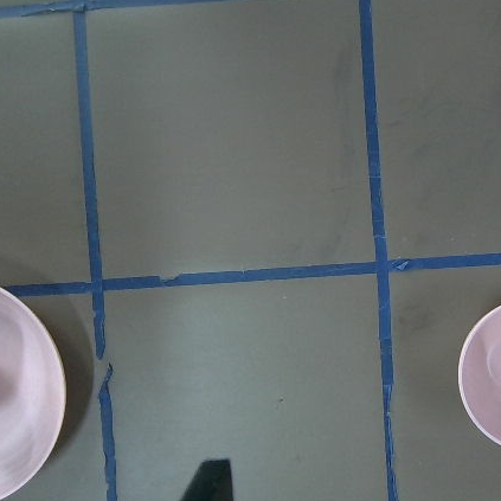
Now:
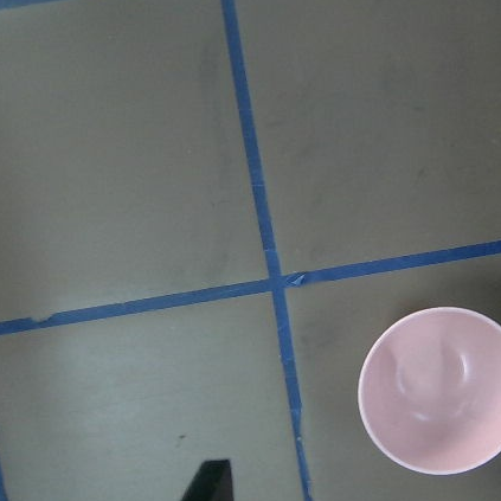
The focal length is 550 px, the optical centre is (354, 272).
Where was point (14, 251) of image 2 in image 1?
[153, 215]
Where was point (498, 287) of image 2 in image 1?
out of view
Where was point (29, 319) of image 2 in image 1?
[157, 277]
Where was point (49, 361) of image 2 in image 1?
[169, 318]
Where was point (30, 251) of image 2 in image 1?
[167, 217]
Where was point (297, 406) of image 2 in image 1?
[389, 383]
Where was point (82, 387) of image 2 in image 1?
[196, 345]
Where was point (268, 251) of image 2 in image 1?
[378, 237]
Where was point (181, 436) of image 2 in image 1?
[280, 400]
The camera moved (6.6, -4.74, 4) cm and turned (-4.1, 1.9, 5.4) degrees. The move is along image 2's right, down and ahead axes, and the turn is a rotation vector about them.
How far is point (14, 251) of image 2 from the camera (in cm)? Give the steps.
In image 1: (153, 215)
Lens distortion: small
With the camera's turn undone = (153, 215) rotated by (4.1, -1.9, -5.4) degrees = (124, 194)
Disparity in x = 124 - 14 = 110 px
Pixels from centre = 124 - 354 = -230 px
Depth = (focal length * move right - pixels from centre * move ahead) / disparity = (550 * 6.6 - (-230) * 4) / 110 = (3630 - (-920)) / 110 = 4550 / 110 = 41.4 cm
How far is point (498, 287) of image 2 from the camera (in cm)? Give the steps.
In image 1: out of view, so can't triangulate
Estimated depth ~ 42.9 cm
